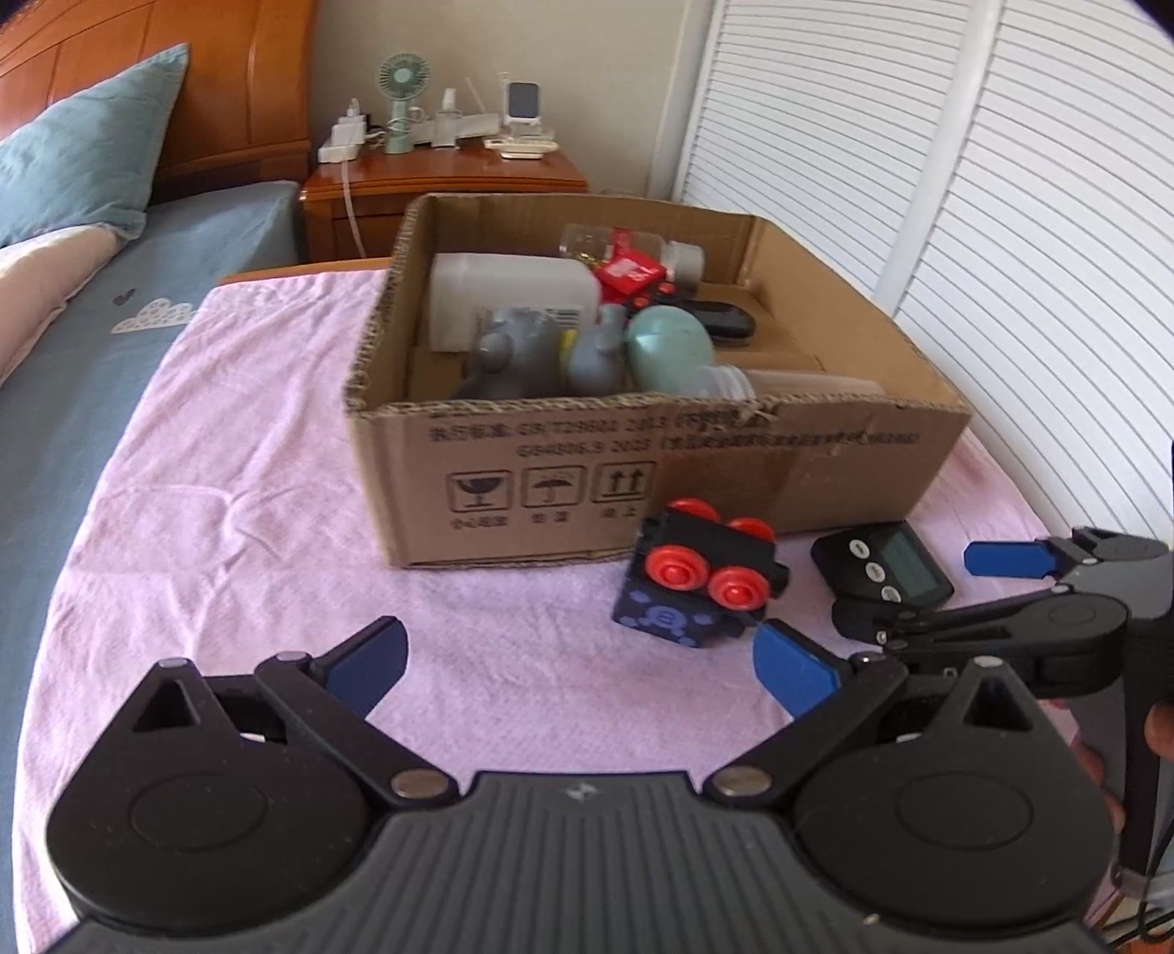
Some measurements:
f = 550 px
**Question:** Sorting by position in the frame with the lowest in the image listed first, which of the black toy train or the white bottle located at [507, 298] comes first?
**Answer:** the black toy train

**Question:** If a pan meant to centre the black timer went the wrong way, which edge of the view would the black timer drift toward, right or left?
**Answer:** right

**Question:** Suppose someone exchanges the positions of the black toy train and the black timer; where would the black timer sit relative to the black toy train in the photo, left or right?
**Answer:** left

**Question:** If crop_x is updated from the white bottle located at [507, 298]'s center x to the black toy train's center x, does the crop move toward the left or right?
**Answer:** right

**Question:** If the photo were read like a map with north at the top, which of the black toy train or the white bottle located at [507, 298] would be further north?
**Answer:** the white bottle

